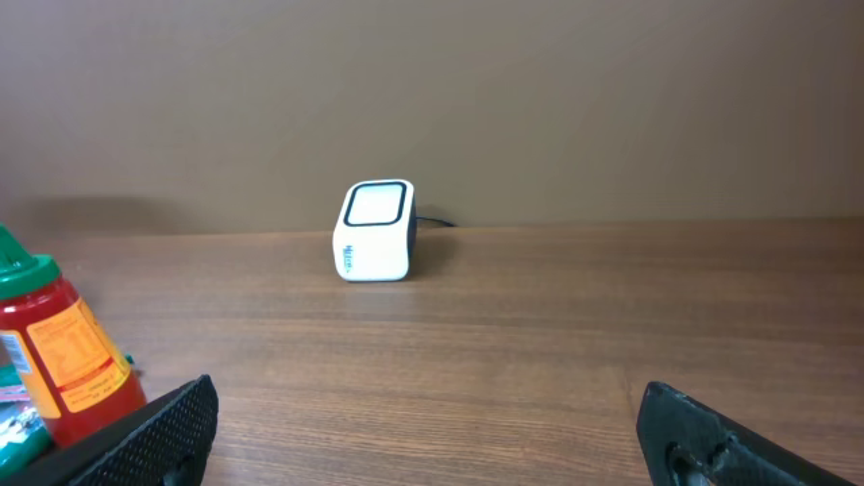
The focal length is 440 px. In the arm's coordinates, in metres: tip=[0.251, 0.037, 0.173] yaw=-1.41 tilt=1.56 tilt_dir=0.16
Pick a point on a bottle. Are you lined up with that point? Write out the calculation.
Bottle: at (78, 380)
Going straight down, the gripper lands: below the image
Gap right in the image ≈ -0.256 m
Gap up in the image ≈ 0.158 m
Image right, in the arm's axes = (cos(yaw), sin(yaw)) = (cos(-1.41), sin(-1.41)) = (0.160, -0.987)
Image up, in the arm's axes = (-sin(yaw), cos(yaw)) = (0.987, 0.160)
Move = gap right * image right + gap up * image up = -0.256 * (0.160, -0.987) + 0.158 * (0.987, 0.160) = (0.115, 0.278) m
Goal = tip + move = (0.251, 0.037) + (0.115, 0.278) = (0.366, 0.315) m
Distance to move = sqrt(0.115^2 + 0.278^2) = 0.301 m
Lined up (within 0.02 m)? 0.301 >= 0.02, so no
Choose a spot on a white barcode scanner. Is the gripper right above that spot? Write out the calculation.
White barcode scanner: at (375, 224)
Going straight down, the gripper lands: below the image
Gap right in the image ≈ -0.076 m
Gap up in the image ≈ 0.403 m
Image right, in the arm's axes = (cos(yaw), sin(yaw)) = (cos(-1.41), sin(-1.41)) = (0.160, -0.987)
Image up, in the arm's axes = (-sin(yaw), cos(yaw)) = (0.987, 0.160)
Move = gap right * image right + gap up * image up = -0.076 * (0.160, -0.987) + 0.403 * (0.987, 0.160) = (0.386, 0.139) m
Goal = tip + move = (0.251, 0.037) + (0.386, 0.139) = (0.637, 0.176) m
Distance to move = sqrt(0.386^2 + 0.139^2) = 0.410 m
Lined up (within 0.02 m)? 0.410 >= 0.02, so no
